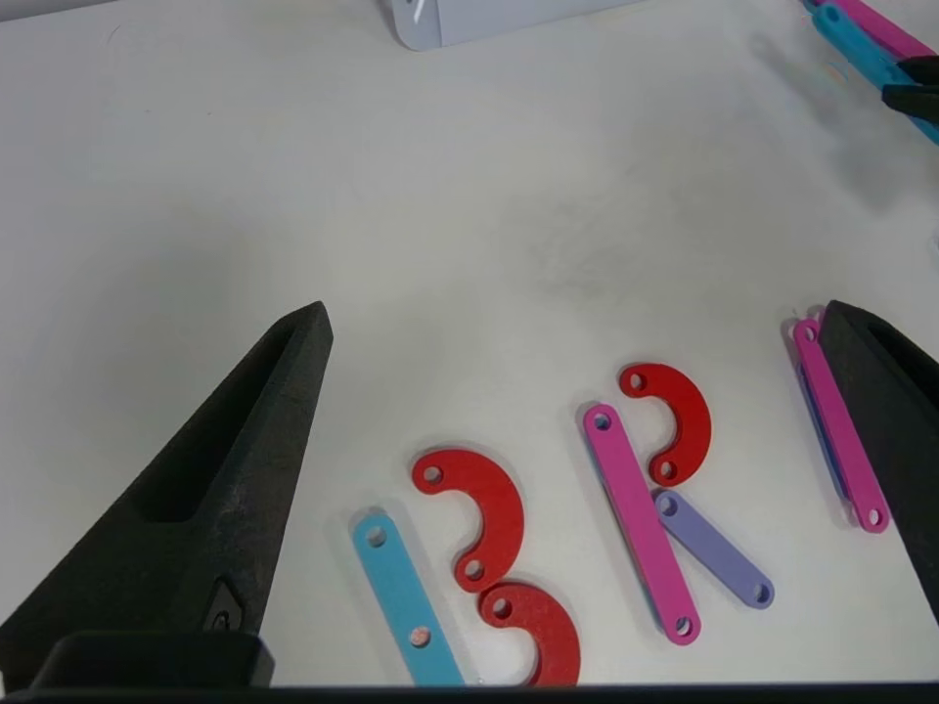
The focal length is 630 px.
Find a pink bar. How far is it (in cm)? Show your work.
Pixel: (602, 423)
Opposite edges: (595, 406), (687, 643)
Apparent size = √((687 - 595)² + (643 - 406)²) = 254 px
Physical size ≈ 13.0 cm
Distance = focal length · physical size / apparent size = 630 · 13.0 / 254 = 32.2 cm
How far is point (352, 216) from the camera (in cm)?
33.4
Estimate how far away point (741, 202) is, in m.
0.396
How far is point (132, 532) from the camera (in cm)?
7.4
